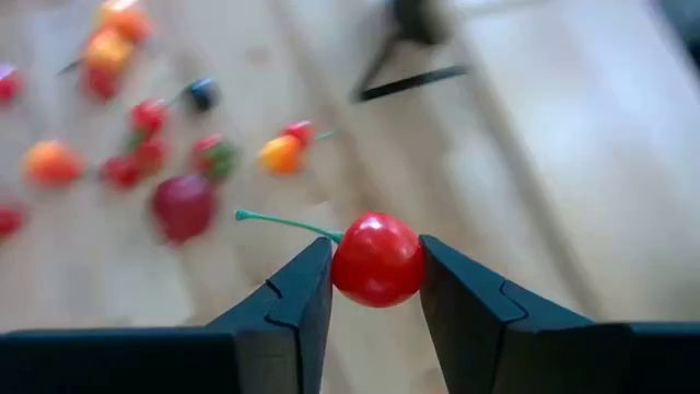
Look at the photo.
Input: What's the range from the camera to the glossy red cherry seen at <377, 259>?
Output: 0.097 m.
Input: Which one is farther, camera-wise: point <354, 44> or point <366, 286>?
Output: Point <354, 44>.
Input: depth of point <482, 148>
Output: 0.387 m.
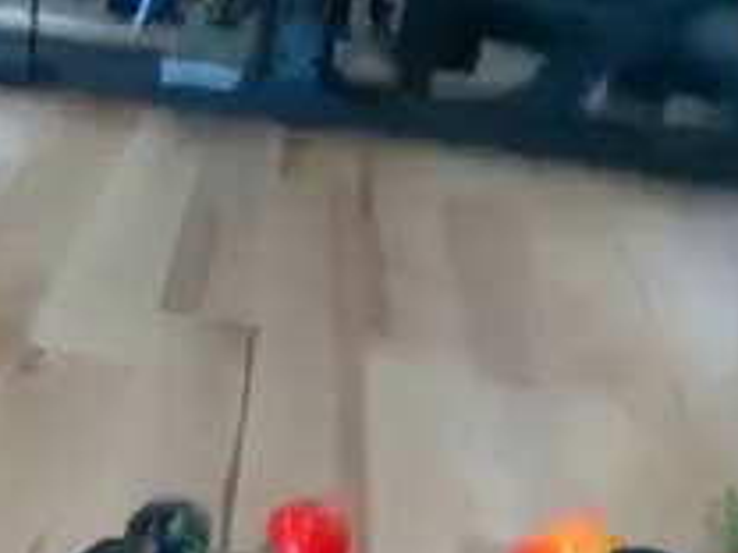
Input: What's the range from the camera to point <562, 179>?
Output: 0.691 m.
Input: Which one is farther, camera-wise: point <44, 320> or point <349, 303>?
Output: Point <349, 303>.
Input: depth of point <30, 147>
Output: 0.577 m.
